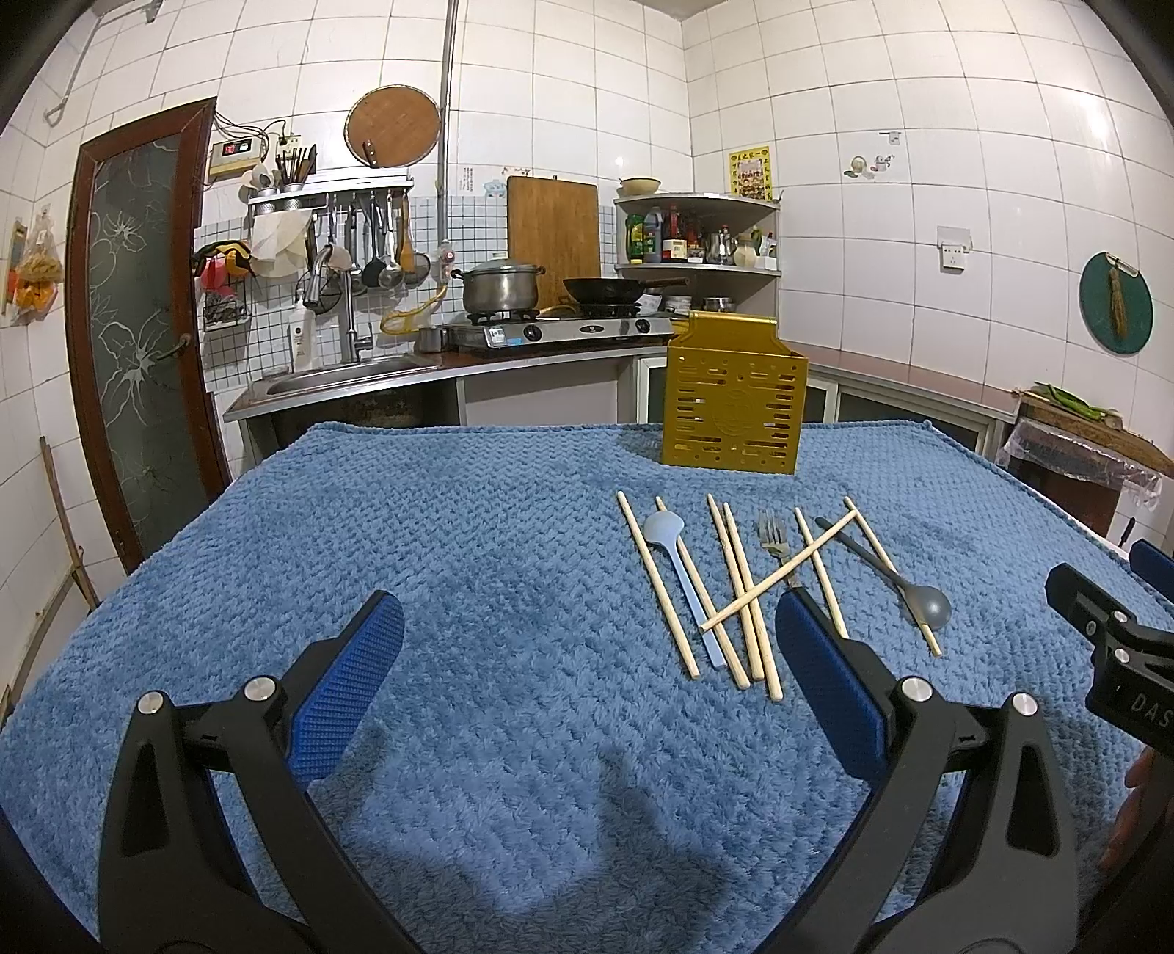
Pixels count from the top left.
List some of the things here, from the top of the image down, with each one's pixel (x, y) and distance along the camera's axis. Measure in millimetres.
round wooden board: [401, 124]; 1214 mm
rectangular wooden cutting board: [553, 224]; 1701 mm
stainless steel pot: [491, 287]; 1301 mm
black frying pan: [585, 291]; 1543 mm
silver gas stove: [508, 331]; 1243 mm
stainless steel pot: [437, 339]; 1494 mm
metal sink: [337, 376]; 1151 mm
yellow utensil holder: [735, 392]; 454 mm
metal fork: [773, 538]; 345 mm
dark gray spoon: [928, 605]; 234 mm
wooden chopstick: [775, 691]; 199 mm

